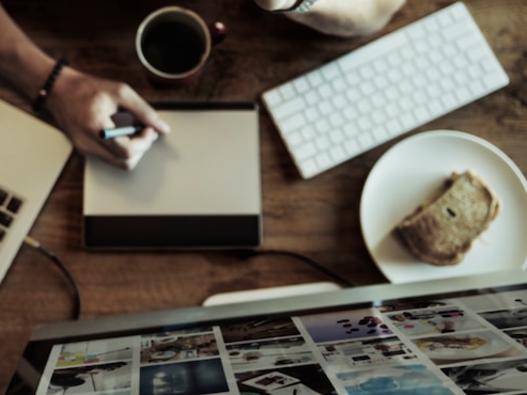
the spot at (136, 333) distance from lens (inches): 30.6
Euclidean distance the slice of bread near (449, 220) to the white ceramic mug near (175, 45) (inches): 14.4
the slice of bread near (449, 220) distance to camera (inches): 35.3
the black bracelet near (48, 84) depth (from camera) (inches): 36.9
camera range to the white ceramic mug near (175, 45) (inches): 36.1
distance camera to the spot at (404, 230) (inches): 35.5
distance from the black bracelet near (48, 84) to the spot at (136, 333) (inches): 12.9
